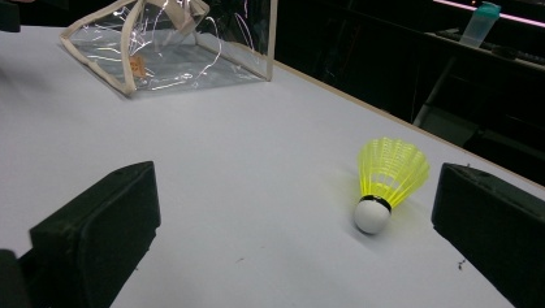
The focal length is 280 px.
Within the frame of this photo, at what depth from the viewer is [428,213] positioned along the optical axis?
0.900 feet

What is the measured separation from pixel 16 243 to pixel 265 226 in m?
0.150

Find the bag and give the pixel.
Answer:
(172, 52)

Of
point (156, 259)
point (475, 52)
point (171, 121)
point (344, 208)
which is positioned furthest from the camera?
point (475, 52)

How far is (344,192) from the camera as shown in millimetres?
271

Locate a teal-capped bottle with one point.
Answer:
(481,22)

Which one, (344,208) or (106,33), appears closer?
(344,208)

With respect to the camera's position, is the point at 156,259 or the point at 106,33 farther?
the point at 106,33

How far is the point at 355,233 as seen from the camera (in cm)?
22.9

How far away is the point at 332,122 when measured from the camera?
1.327ft

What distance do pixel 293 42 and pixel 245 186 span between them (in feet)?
5.964

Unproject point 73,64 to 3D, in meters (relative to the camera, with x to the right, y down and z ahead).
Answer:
(-0.263, -0.119, 0.370)

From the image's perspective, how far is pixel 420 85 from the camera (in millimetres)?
1654

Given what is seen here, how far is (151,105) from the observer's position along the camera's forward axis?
32.5 centimetres

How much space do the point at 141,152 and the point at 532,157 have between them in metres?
1.405

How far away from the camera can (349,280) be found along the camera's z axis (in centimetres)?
19.0

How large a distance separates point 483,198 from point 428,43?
1153 mm

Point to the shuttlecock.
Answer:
[388, 181]

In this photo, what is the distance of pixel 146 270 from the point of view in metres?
0.163

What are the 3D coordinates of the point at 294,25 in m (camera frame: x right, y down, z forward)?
(0.142, -0.830, 1.817)
